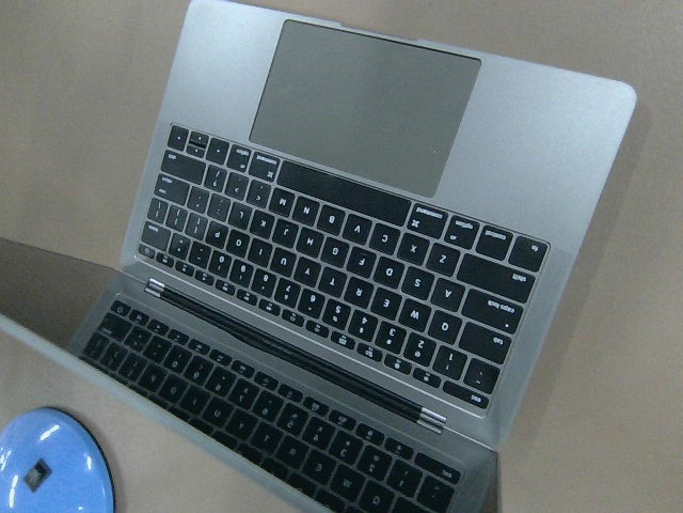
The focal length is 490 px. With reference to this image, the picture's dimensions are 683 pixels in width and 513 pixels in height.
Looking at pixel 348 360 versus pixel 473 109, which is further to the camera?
pixel 348 360

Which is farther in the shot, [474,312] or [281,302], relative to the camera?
[281,302]

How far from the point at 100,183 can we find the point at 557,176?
13.56 inches

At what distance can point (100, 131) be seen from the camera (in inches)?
15.93

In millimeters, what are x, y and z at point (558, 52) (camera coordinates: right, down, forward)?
(122, -114, 279)

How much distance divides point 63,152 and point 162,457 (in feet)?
0.876

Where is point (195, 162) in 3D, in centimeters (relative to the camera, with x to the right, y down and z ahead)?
(-10.8, -6.7, 36.2)

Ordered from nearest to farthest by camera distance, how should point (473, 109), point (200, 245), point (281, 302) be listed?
point (473, 109), point (281, 302), point (200, 245)

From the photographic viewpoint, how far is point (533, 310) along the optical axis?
280mm

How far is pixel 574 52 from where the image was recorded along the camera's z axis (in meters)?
0.276

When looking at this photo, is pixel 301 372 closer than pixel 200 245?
Yes

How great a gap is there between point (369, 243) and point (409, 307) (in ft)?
0.155

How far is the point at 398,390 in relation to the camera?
0.308 m

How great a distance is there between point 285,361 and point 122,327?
135mm

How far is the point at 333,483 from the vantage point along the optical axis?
0.314m

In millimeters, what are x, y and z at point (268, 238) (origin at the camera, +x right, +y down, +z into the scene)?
(-51, -11, 340)

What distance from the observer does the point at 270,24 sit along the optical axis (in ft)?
1.114

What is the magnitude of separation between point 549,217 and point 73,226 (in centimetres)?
37.2

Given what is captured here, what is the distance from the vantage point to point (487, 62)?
0.949ft

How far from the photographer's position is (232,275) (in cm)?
35.1

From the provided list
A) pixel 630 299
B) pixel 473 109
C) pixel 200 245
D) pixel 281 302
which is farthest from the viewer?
pixel 200 245

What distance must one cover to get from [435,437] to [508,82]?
0.214 meters

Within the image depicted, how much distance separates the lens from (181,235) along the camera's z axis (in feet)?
1.204
